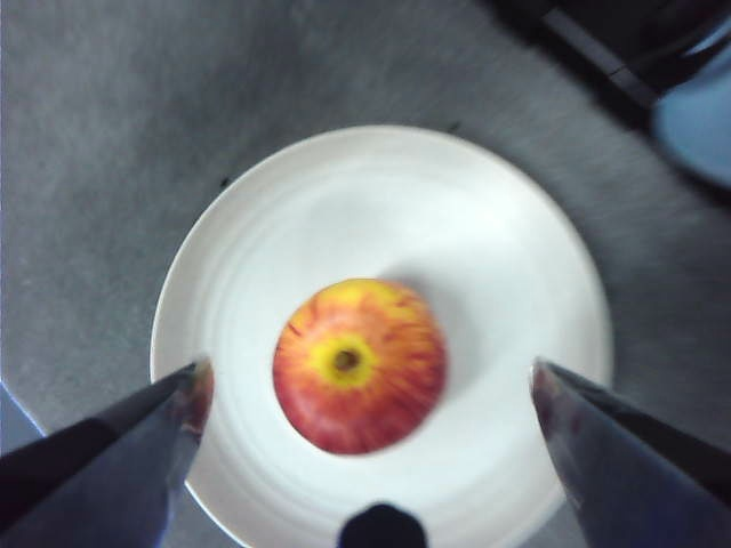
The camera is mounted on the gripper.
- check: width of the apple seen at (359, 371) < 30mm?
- No.
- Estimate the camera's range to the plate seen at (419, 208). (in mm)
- That's 249mm.
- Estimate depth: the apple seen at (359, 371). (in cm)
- Around 18cm.
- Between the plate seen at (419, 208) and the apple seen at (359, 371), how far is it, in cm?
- About 10cm.
